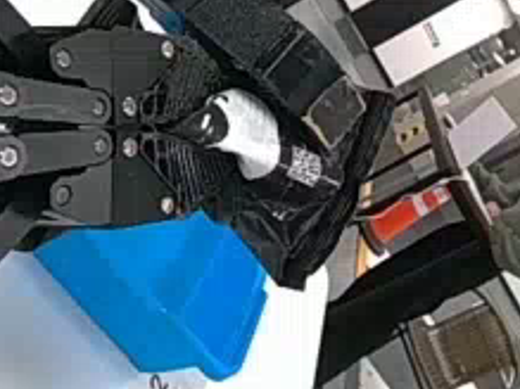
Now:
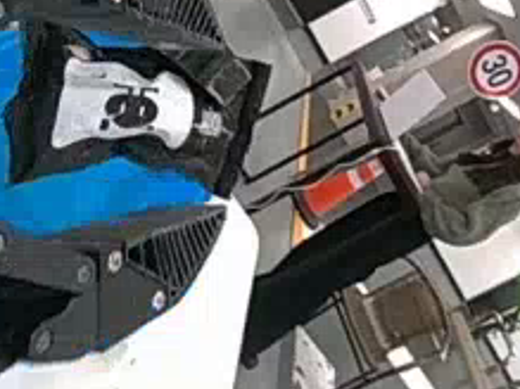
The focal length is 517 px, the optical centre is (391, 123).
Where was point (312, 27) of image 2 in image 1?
[377, 51]
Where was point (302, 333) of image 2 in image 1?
[367, 362]
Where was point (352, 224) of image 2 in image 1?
[419, 254]
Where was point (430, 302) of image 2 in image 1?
[499, 336]
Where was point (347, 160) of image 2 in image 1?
[415, 189]
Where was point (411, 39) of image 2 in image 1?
[476, 61]
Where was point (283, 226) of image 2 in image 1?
[350, 254]
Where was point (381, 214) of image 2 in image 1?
[449, 245]
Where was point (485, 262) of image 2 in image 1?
out of view
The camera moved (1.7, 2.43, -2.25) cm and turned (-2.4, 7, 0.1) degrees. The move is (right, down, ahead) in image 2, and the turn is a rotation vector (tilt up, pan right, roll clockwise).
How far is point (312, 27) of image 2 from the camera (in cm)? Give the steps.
Match in image 1: (377, 51)
Lens distortion: small
With the camera's turn undone = (377, 51) rotated by (2.4, -7, -0.1) degrees = (313, 28)
Parallax in x = 313 − 312 = 1 px, too small to triangulate
Depth by eye ≈ 651.3 cm
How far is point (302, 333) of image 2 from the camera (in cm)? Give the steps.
Match in image 1: (367, 362)
Lens distortion: small
With the camera's turn undone = (367, 362) rotated by (2.4, -7, -0.1) degrees = (304, 339)
Parallax in y = 339 − 333 = 6 px, too small to triangulate
Depth by eye ≈ 272.3 cm
